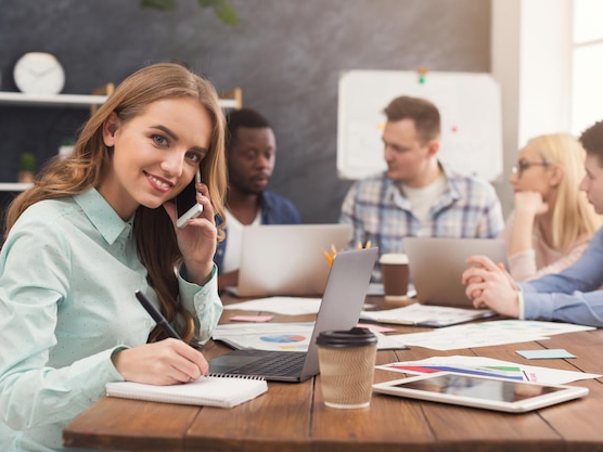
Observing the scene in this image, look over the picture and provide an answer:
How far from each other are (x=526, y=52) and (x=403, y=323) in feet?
8.45

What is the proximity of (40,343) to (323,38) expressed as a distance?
342cm

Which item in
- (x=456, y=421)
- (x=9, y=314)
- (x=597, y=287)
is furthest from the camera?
(x=597, y=287)

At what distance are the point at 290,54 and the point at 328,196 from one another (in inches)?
29.8

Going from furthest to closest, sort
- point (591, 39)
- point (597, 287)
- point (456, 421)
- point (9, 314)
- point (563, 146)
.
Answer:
point (591, 39) → point (563, 146) → point (597, 287) → point (9, 314) → point (456, 421)

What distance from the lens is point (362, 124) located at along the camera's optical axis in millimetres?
4160

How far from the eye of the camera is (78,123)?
164 inches

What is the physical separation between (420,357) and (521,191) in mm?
1816

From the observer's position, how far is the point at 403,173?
3609 millimetres

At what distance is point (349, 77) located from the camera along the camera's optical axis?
4.17 meters

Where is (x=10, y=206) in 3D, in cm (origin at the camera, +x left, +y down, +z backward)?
(51, -3, -148)

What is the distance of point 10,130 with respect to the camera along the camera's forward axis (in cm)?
414

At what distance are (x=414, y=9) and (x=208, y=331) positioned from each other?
3202 mm

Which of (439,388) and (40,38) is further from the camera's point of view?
(40,38)

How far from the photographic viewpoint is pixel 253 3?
4.30 meters

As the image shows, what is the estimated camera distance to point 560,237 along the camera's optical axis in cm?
302

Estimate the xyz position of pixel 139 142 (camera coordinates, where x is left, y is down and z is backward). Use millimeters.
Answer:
(272, -140, -1414)

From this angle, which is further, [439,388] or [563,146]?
[563,146]

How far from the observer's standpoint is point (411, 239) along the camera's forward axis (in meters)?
2.35

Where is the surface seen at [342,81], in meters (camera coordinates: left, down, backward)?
(-0.20, -0.71, -4.17)

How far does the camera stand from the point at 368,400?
3.46 feet

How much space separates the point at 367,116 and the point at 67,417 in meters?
3.17

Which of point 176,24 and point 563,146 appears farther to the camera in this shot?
point 176,24
